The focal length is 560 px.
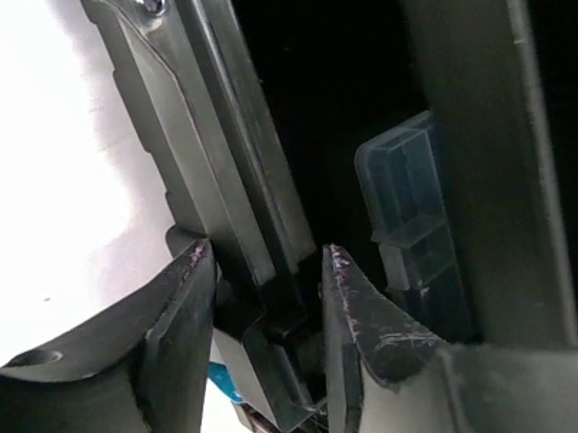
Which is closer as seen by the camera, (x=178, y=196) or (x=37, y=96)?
(x=178, y=196)

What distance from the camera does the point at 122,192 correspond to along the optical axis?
214 millimetres

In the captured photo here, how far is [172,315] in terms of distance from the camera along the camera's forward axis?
0.101 meters

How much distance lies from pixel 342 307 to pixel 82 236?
13.9 cm

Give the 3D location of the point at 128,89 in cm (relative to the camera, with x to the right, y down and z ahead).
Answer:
(-4.0, -3.1, 13.7)

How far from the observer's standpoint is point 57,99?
196mm

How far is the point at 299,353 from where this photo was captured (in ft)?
0.461

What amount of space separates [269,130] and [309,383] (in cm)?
6.4

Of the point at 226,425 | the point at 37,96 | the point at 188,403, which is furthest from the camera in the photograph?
the point at 226,425

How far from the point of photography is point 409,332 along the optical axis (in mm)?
88

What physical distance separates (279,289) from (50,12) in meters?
0.129

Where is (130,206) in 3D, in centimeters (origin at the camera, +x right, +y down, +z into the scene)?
(-6.1, -0.4, 21.7)

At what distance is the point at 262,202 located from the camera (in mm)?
133

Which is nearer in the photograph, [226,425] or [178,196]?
[178,196]

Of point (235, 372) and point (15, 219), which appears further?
point (15, 219)

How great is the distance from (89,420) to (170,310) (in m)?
0.038

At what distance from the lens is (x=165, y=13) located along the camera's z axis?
120mm

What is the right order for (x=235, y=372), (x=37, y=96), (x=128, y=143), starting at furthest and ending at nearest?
(x=128, y=143)
(x=37, y=96)
(x=235, y=372)

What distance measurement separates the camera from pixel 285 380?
0.143 m

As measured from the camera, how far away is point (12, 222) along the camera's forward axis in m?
0.194

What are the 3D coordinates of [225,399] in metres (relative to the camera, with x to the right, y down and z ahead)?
(-0.028, 0.081, 0.252)

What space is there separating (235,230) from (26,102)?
0.345ft

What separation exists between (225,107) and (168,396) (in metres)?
0.063
